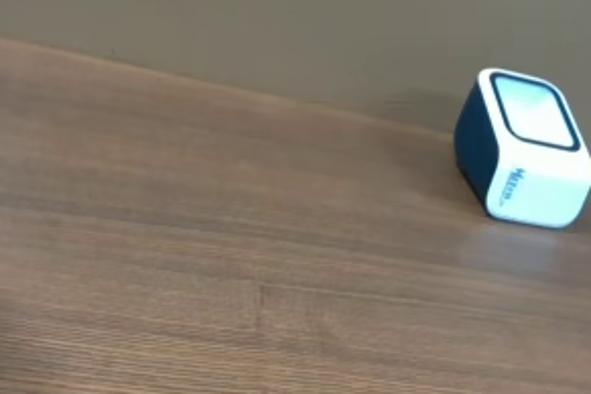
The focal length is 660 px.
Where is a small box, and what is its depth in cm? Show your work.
Pixel: (518, 145)
Edges: (456, 136), (590, 160)
Size in pixels = √((590 − 456)² + (160 − 136)²) = 136 px
Real size ≈ 11.4 cm
Distance = focal length × real size / size in pixels = 660 × 11.4 / 136 = 55.3 cm
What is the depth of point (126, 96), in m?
0.552
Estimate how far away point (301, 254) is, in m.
0.429
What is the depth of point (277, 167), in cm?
51.8
